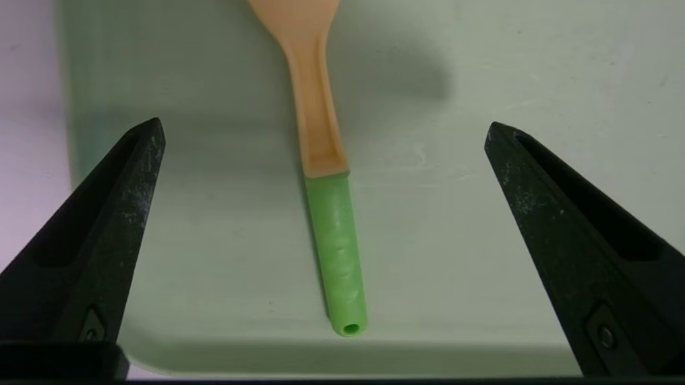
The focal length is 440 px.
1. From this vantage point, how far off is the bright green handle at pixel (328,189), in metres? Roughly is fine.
0.14
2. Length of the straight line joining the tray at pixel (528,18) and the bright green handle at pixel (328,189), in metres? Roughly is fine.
0.08
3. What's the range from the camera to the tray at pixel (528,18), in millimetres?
137
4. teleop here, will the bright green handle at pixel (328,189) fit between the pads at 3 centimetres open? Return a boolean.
True
